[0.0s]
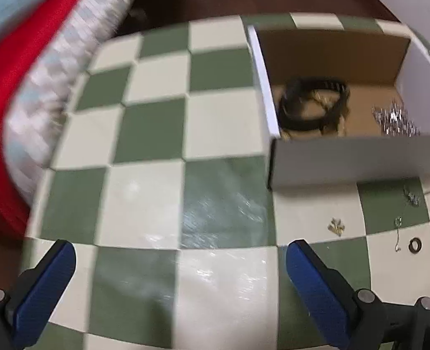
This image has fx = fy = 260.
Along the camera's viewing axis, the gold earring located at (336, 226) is 186 mm out.
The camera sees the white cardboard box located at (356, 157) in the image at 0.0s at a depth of 162 mm.
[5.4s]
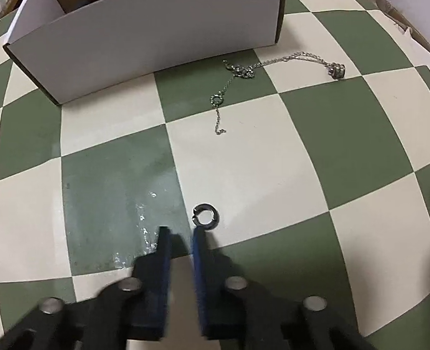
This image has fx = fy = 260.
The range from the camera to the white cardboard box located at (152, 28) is 136 mm.
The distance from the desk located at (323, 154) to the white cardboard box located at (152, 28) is 129 mm.
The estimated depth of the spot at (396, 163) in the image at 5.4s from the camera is 142 mm.
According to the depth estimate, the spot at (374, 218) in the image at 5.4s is 131 mm from the camera.
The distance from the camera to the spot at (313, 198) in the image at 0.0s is 200 mm.
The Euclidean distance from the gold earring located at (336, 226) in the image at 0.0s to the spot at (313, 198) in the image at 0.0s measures 30 mm.
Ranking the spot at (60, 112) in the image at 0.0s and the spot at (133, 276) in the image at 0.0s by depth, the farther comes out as the spot at (60, 112) in the image at 0.0s.
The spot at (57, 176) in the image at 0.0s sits 243 mm from the camera.
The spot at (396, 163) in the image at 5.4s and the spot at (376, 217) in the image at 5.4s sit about 43 mm from each other.
